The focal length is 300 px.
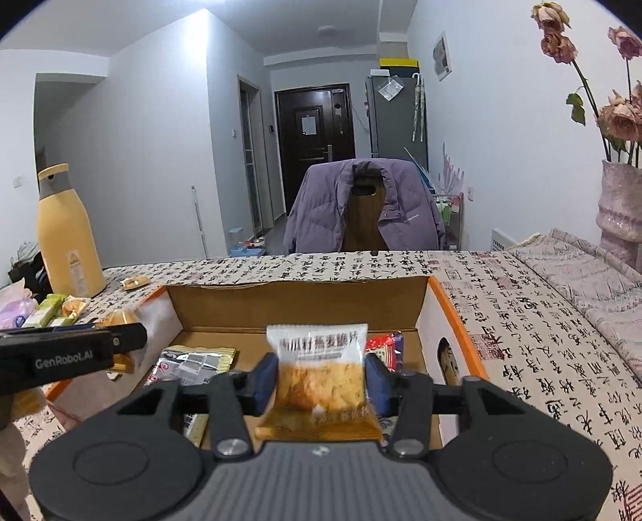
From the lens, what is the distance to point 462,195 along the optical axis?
1727mm

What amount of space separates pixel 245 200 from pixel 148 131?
1371 mm

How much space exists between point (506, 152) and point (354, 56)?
3705 mm

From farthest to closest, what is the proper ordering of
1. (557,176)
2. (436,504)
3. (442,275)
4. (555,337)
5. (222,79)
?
(222,79), (557,176), (442,275), (555,337), (436,504)

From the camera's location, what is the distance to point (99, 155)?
7.760 ft

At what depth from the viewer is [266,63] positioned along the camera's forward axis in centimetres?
343.9

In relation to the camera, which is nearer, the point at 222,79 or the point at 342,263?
the point at 342,263

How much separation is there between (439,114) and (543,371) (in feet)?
7.845

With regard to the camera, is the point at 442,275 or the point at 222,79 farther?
the point at 222,79

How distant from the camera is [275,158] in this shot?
4177mm

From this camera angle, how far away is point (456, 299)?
15.40 inches

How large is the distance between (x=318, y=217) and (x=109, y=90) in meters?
3.118

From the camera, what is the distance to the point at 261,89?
3.447 metres

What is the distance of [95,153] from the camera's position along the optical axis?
7.746ft

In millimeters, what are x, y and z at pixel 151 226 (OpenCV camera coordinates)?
(-1765, -658, 2678)

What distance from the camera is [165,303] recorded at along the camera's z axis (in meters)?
0.337

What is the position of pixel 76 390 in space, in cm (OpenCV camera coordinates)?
(-21.1, 8.7, 18.0)
